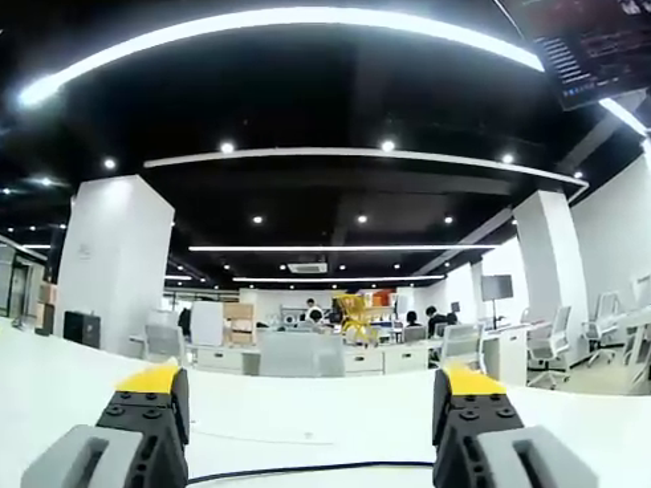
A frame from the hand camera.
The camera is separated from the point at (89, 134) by 2315 millimeters.
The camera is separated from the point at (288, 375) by 1364 millimeters.
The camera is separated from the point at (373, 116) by 2626 millimeters.
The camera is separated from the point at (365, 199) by 4170 millimeters.
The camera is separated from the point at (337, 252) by 5202 millimeters.
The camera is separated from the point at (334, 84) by 2248 millimeters.
